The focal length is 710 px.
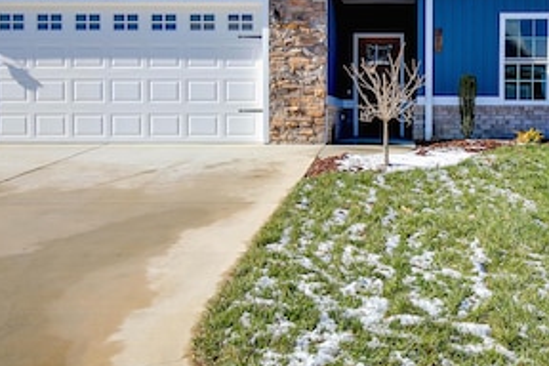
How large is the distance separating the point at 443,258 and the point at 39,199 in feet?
15.4

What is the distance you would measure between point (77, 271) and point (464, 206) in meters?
3.45

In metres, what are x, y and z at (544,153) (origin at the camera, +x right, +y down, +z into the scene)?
(3.99, -0.43, 10.10)

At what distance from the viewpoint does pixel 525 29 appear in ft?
41.2

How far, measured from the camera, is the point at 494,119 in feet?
41.7

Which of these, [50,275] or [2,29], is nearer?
[50,275]

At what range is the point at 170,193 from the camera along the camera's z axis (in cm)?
816

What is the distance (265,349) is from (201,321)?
66 centimetres

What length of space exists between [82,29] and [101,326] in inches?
350

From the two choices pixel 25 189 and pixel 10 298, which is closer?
pixel 10 298

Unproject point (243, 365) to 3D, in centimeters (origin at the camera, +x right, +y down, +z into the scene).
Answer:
(-14, 91, 372)

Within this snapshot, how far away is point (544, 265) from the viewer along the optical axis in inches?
191

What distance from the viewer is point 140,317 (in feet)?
15.0

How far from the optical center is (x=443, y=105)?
12.8 m

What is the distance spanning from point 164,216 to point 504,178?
391 cm

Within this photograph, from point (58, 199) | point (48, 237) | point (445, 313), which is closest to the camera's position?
point (445, 313)

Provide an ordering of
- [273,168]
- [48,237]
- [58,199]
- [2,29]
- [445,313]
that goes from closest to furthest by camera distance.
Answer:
[445,313] → [48,237] → [58,199] → [273,168] → [2,29]

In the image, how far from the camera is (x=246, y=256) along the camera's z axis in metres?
5.45

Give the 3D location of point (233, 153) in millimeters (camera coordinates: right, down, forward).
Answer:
(-582, -457, 11047)

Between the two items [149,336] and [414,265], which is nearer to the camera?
[149,336]

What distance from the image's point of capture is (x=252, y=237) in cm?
613

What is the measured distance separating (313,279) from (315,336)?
0.92 meters

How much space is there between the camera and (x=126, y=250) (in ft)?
19.6
